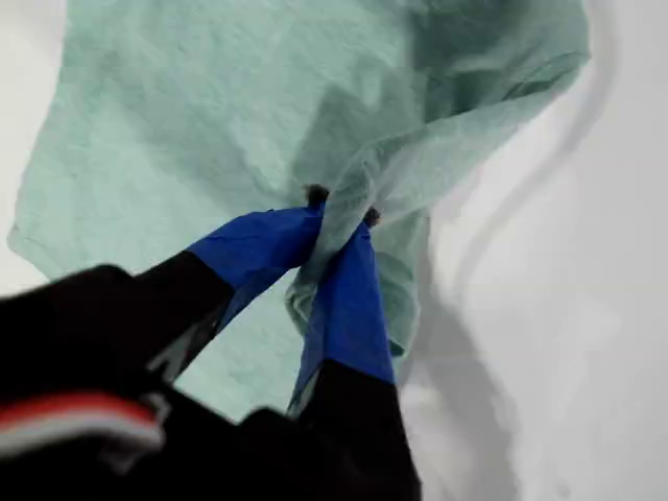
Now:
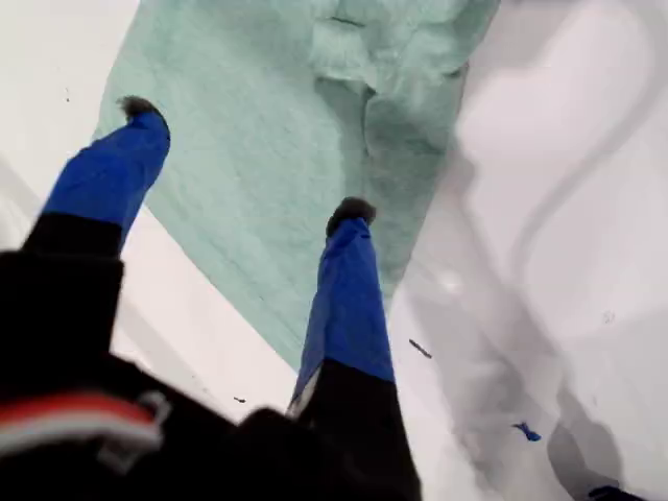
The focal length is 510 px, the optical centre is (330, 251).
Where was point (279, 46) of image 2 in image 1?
[207, 167]
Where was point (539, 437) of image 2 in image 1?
out of view
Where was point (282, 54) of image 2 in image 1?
[211, 175]
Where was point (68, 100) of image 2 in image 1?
out of view
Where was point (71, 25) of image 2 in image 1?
out of view
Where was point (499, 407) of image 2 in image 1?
out of view
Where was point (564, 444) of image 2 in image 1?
out of view
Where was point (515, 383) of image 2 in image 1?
out of view
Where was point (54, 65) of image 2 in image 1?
out of view
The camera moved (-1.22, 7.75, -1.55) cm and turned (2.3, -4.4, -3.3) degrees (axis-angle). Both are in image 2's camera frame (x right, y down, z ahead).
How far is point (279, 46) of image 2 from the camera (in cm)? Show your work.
Same point in image 1: (207, 167)
Lens distortion: small
Corrected for the turn = (207, 167) rotated by (-2.3, 4.4, 3.3) degrees = (253, 183)
Parallax in y = 183 − 46 = 137 px
Pixels from centre = 183 − 251 = -68 px
Depth = (focal length × move down − pixels from centre × move ahead) ÷ parallax = (510 × 7.75 − (-68) × (-1.55)) ÷ 137 = (3952.5 − 105.4) ÷ 137 = 3847.1 ÷ 137 = 28.1 cm
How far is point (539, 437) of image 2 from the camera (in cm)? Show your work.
Same point in image 1: out of view, so can't triangulate
Estimated depth ≈ 28.3 cm
